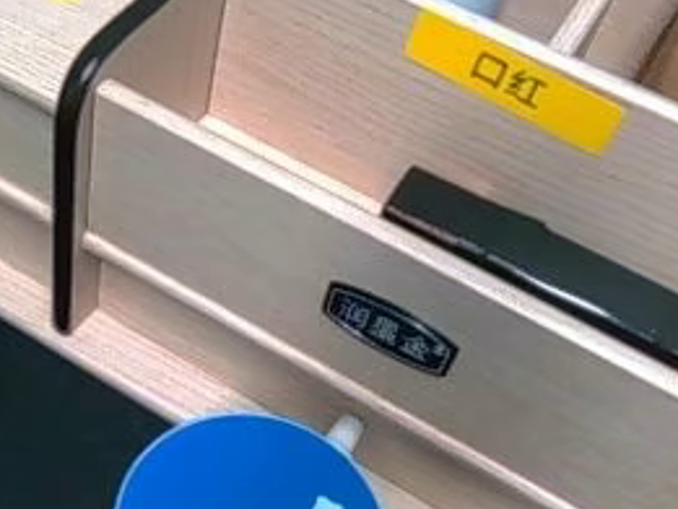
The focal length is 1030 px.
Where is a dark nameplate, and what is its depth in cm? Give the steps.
Location: (390, 328)
Edge pixels: (327, 293), (450, 366)
Apparent size = sqrt((450 - 327)**2 + (366 - 293)**2) = 143 px
Physical size ~ 3.0 cm
Distance = focal length * physical size / apparent size = 1030 * 3.0 / 143 = 21.6 cm
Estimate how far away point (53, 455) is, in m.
0.261
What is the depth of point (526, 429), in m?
0.213
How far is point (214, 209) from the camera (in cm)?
22.1
